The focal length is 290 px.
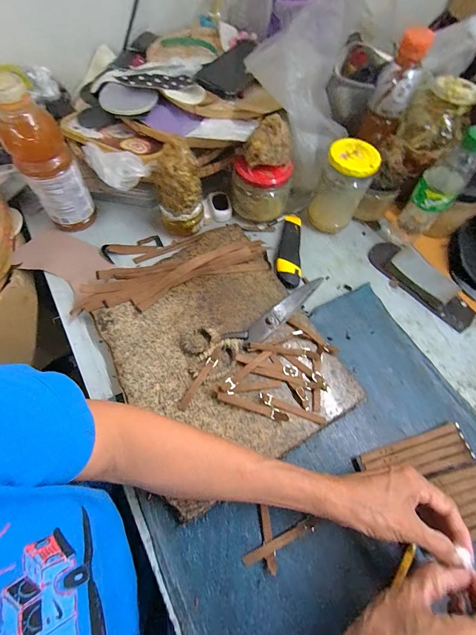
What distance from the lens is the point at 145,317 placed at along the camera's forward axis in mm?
396

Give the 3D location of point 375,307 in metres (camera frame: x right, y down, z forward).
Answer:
(0.209, -0.015, 0.445)

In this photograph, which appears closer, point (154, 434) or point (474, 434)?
point (154, 434)

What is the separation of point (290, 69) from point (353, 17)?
5.71 inches

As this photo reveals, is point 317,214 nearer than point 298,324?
No

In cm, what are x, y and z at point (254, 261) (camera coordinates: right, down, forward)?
(2.5, -8.4, 44.3)

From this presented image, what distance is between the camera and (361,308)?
0.444 metres

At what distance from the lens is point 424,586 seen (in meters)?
0.242

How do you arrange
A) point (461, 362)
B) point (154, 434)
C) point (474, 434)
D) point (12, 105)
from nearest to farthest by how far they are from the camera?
point (154, 434) → point (12, 105) → point (474, 434) → point (461, 362)

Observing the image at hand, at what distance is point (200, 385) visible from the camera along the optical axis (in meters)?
0.358

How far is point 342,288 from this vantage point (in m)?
0.467

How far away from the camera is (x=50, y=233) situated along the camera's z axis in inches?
18.56

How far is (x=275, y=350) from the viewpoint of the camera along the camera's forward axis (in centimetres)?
38.0

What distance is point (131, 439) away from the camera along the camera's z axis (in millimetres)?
267

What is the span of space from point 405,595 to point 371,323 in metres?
0.299

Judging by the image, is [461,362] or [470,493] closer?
[470,493]

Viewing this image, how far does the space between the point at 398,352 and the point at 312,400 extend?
161 millimetres

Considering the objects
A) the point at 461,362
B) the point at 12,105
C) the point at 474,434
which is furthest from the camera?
the point at 461,362

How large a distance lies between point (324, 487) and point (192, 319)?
9.68 inches

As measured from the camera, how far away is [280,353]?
14.95 inches

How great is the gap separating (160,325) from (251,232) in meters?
0.231

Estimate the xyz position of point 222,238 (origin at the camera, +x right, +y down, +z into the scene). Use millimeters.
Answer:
(-24, -126, 466)

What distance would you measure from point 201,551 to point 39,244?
1.575 ft
